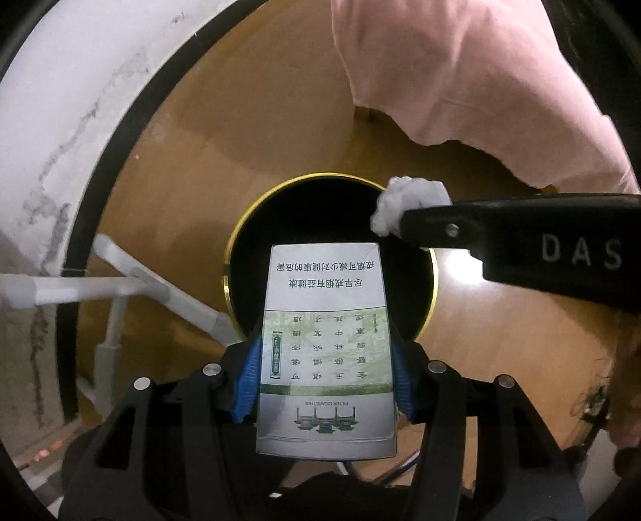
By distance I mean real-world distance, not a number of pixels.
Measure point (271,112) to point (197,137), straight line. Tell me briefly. Going straight from point (271,112) to point (197,137) covers 8.4 inches.
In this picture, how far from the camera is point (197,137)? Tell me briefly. The camera sees point (197,137) at a depth of 21.5 inches.
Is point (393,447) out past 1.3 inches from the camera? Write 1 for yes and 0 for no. 1
